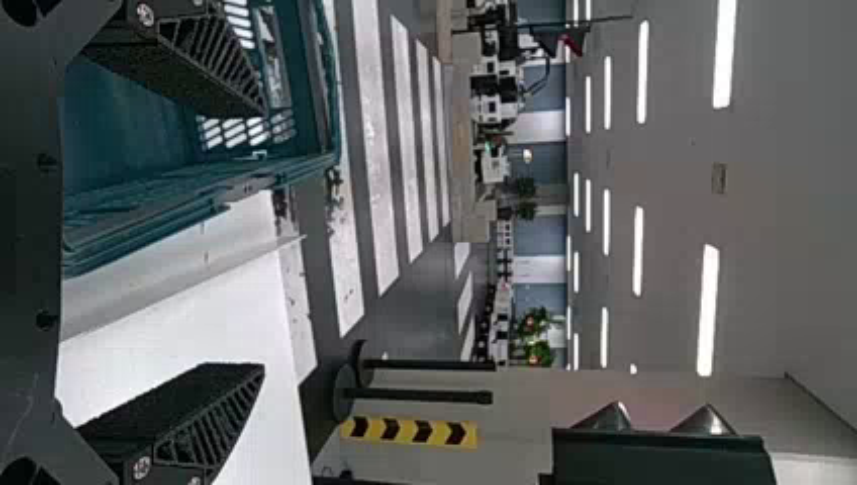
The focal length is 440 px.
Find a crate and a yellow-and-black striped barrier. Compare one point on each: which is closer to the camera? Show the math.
Crate: pixel (162, 162), depth ≈ 40.7 cm
Yellow-and-black striped barrier: pixel (376, 429), depth ≈ 250.1 cm
Depths: 40.7 < 250.1
Closer to the camera: crate
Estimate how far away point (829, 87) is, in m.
2.330
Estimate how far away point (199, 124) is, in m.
0.440
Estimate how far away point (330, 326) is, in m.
2.469
